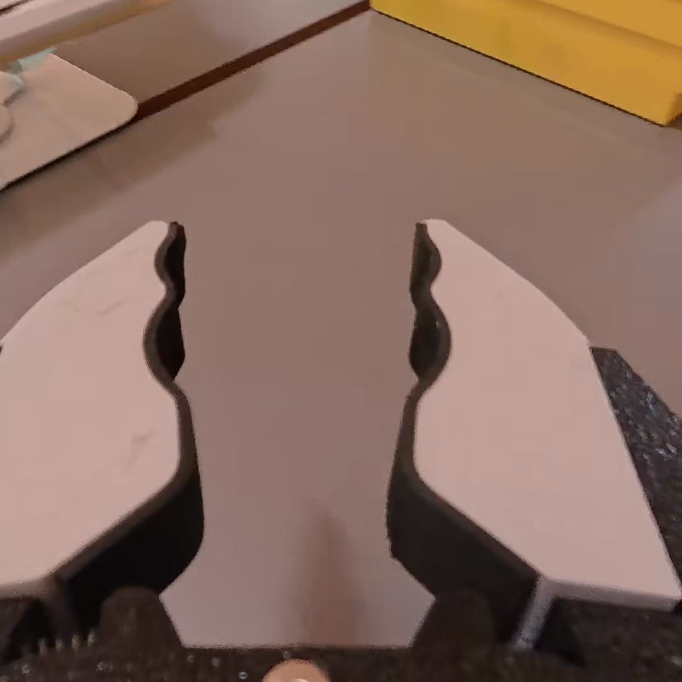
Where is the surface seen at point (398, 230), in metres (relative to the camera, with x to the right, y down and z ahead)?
(0.030, -0.062, 0.334)

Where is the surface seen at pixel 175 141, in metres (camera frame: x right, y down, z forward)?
(-0.111, -0.134, 0.391)

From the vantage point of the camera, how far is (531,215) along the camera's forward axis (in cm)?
33.8

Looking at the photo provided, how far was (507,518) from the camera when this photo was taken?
0.071 metres

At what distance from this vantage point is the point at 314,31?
0.493m

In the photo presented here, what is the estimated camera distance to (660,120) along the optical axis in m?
0.385

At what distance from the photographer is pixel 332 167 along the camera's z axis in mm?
371

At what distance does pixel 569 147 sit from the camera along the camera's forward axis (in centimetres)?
37.7

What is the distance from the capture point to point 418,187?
0.356 meters

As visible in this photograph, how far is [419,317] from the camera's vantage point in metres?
0.103

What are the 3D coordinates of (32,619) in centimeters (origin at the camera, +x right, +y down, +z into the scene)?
(-3.0, 2.7, 6.1)

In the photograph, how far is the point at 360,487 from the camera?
24.3 cm
